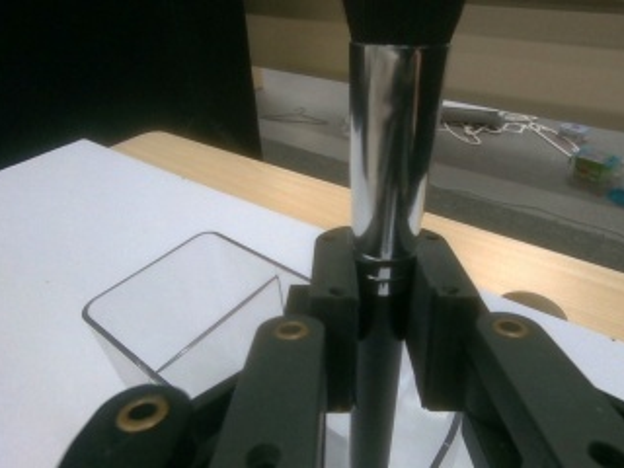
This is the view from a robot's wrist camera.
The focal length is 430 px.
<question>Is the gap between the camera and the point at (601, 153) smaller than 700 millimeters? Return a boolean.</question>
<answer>false</answer>
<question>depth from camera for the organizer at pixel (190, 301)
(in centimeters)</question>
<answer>18.9</answer>
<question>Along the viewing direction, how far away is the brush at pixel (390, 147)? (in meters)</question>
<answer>0.064</answer>
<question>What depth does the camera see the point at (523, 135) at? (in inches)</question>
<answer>73.2</answer>
